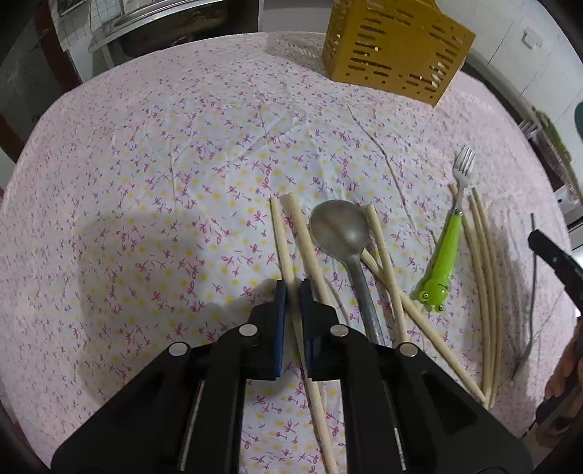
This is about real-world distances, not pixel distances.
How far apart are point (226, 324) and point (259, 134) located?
133 mm

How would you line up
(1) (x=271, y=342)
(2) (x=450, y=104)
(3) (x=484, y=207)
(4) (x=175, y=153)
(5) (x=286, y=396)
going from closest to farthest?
(1) (x=271, y=342) < (5) (x=286, y=396) < (4) (x=175, y=153) < (3) (x=484, y=207) < (2) (x=450, y=104)

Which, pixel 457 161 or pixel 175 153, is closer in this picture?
pixel 175 153

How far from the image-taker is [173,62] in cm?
19.7

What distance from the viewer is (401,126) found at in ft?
0.604

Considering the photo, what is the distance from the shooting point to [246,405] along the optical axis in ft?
0.318

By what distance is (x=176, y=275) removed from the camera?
11.8cm

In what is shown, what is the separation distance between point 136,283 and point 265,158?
0.120 metres

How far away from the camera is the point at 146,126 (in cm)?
15.4

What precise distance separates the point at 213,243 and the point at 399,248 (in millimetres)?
119

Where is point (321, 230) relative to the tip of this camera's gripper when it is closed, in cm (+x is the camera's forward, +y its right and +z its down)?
(0.5, 1.9, -3.6)

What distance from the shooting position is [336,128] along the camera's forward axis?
0.555ft

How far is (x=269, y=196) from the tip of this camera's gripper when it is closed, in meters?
0.060

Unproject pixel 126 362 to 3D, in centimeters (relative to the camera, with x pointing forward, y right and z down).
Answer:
(9.3, -10.2, 8.1)

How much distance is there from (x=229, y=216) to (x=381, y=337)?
0.388 ft

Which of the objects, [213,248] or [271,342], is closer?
[271,342]

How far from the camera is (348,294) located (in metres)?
0.125

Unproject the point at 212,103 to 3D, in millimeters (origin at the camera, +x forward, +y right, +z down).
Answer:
(167, -69, -113)

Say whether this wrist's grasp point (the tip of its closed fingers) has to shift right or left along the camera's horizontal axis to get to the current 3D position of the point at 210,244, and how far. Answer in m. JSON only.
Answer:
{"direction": "left", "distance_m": 0.047}

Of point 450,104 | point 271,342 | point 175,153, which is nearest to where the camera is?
point 271,342

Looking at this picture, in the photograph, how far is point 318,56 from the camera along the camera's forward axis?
22.1 cm

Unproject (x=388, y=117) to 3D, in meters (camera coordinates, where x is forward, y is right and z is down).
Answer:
(0.187, 0.097, -0.113)

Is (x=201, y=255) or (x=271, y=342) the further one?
(x=201, y=255)

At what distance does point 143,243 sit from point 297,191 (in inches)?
4.18

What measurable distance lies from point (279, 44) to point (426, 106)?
208 millimetres

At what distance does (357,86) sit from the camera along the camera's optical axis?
20.4 cm

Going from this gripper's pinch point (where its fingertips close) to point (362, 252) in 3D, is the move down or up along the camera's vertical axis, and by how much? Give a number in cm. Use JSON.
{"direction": "up", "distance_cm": 2.2}
